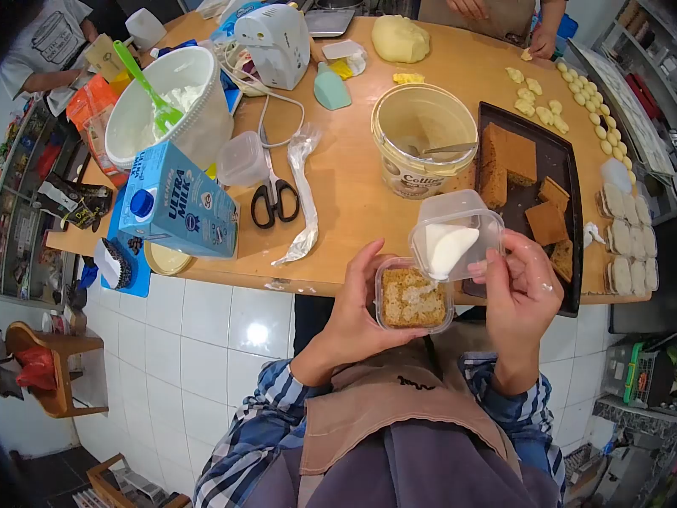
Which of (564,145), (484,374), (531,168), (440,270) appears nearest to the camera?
(440,270)

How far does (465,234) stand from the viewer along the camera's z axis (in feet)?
0.747

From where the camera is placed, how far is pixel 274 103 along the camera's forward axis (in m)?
0.434

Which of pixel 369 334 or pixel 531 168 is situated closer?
pixel 369 334

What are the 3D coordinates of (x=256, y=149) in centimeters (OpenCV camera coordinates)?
(-12.1, -15.2, 34.4)

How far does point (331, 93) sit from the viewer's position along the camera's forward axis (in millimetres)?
422

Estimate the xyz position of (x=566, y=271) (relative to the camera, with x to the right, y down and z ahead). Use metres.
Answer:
(0.372, 0.028, 0.304)

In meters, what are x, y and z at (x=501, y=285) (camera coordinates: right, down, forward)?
(0.132, 0.025, 0.180)

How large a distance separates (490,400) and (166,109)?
2.008ft

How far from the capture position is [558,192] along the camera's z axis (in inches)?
12.66

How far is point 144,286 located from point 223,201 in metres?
0.240

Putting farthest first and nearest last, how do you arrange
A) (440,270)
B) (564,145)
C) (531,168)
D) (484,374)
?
1. (564,145)
2. (531,168)
3. (484,374)
4. (440,270)

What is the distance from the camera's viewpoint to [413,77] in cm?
41.8

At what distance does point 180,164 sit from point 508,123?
1.779ft

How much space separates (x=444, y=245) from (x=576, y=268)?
307 millimetres

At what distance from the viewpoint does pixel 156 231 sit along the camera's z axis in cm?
21.7

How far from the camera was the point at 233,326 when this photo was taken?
106.8cm

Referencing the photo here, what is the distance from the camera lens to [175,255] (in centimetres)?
38.3

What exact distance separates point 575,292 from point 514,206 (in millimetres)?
185

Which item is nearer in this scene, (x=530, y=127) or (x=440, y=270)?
(x=440, y=270)

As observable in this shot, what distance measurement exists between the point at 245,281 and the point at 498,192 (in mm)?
401

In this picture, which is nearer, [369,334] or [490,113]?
[369,334]

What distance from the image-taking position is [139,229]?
204 millimetres
